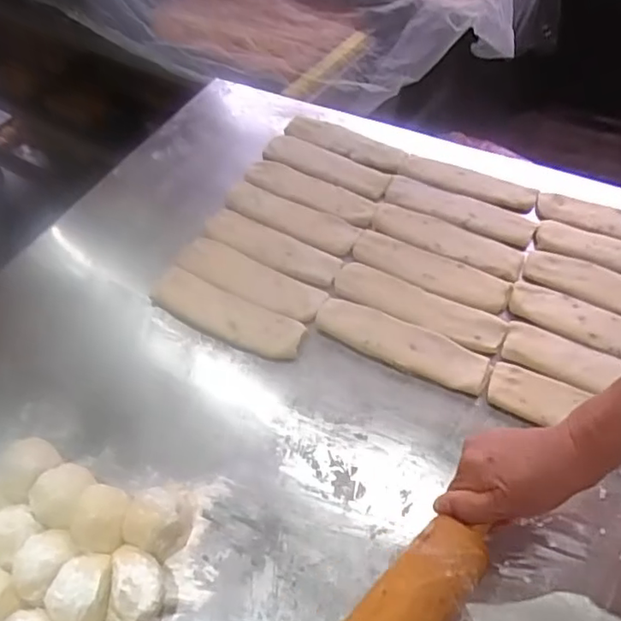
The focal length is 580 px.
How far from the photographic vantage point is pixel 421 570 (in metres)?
0.400

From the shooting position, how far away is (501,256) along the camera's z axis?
69.9cm

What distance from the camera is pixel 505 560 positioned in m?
0.493

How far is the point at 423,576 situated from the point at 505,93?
1.209 meters

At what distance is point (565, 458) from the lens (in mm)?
418

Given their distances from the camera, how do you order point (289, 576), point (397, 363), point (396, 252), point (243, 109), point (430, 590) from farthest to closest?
point (243, 109) → point (396, 252) → point (397, 363) → point (289, 576) → point (430, 590)

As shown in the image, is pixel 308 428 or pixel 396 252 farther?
pixel 396 252

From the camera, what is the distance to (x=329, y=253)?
0.716m

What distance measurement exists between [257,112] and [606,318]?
580mm

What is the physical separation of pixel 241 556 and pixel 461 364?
28.9 centimetres

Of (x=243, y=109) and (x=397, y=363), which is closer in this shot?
(x=397, y=363)

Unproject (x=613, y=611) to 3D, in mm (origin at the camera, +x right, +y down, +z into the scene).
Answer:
(246, 244, 468)

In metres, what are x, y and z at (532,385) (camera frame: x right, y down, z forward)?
(0.225, 0.076, 0.585)

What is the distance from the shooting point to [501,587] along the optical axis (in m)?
0.483

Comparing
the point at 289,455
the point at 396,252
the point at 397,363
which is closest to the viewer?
the point at 289,455

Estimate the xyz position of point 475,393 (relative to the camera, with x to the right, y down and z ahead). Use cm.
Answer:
(16.8, 8.5, 58.9)

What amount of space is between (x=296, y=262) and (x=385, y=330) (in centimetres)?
14.5

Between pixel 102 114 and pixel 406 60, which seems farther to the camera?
pixel 102 114

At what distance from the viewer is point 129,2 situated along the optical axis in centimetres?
108.0

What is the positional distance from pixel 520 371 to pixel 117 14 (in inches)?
38.08

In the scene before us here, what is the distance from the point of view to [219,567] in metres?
0.500

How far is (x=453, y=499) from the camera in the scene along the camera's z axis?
0.442 meters

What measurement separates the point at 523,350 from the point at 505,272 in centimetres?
11.4
